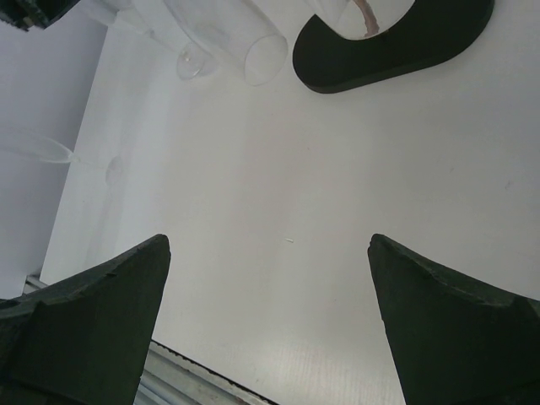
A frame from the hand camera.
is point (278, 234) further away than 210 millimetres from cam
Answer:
Yep
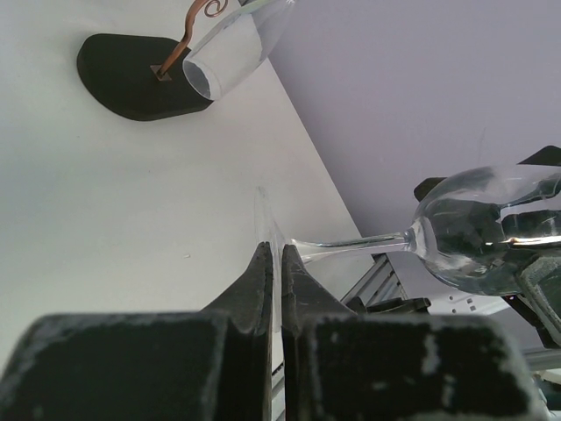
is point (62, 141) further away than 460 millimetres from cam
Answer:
Nope
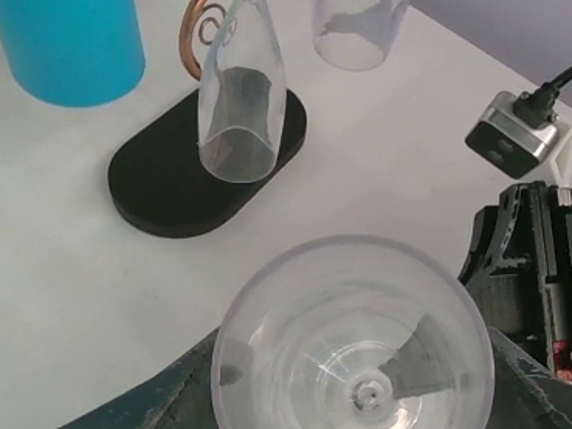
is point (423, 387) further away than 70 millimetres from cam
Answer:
Yep
